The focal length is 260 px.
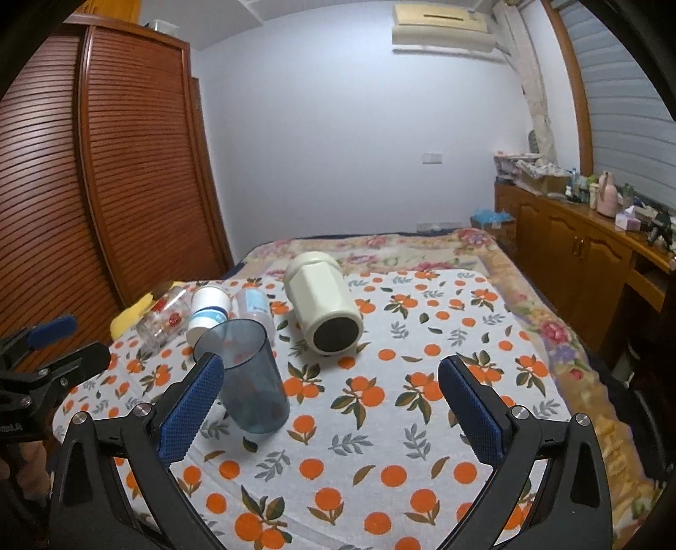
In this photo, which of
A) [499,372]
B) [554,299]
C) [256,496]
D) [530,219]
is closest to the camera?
[256,496]

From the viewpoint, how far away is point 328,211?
7.447ft

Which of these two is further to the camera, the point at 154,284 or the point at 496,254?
the point at 496,254

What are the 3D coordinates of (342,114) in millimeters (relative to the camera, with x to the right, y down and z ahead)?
(97, -1383, 1849)

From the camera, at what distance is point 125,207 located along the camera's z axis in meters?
0.742

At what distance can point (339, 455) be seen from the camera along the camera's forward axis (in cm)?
19.1

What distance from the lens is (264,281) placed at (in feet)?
1.700

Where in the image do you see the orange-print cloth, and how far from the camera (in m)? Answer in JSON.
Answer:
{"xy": [423, 372], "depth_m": 0.265}

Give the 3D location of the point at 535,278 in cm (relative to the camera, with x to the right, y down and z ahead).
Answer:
(140.7, -1.2, 138.9)

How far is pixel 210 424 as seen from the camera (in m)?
0.226

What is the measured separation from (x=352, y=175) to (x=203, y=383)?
2.225m

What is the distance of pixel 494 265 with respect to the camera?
0.976 metres

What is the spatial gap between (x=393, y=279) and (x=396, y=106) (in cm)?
197.8

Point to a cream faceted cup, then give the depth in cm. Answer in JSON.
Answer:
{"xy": [323, 305], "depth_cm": 28.8}

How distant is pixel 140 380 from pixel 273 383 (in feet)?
0.799

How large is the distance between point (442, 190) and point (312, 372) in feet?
7.212

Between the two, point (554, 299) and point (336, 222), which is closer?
point (554, 299)

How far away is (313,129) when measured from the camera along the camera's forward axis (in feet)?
6.352

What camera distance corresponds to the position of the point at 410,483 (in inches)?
6.11
